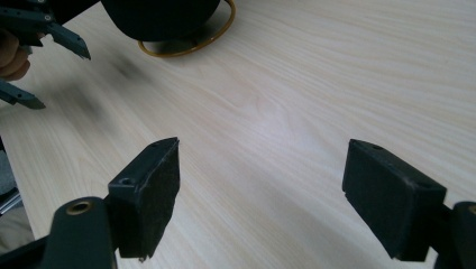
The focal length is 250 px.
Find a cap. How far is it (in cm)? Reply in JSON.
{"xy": [159, 17], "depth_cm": 28.3}
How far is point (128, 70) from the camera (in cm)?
35.4
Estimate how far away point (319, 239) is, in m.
0.18
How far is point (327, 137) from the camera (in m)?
0.22
